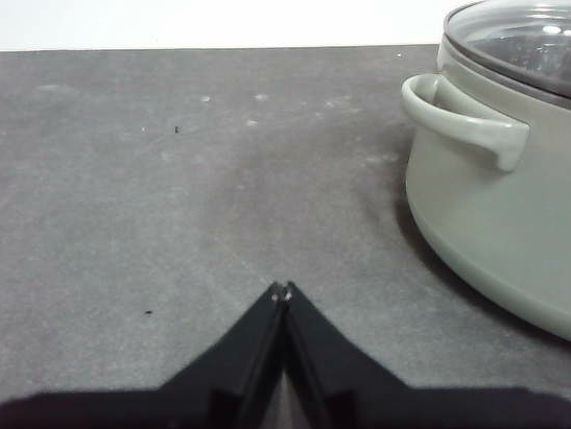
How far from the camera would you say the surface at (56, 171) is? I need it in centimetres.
40.3cm
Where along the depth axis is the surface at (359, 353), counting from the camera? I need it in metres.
0.092m
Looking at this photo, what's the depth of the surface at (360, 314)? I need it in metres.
0.282m
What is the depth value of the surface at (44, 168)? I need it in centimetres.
40.7cm
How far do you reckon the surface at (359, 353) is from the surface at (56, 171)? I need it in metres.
0.380m
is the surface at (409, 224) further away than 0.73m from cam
No
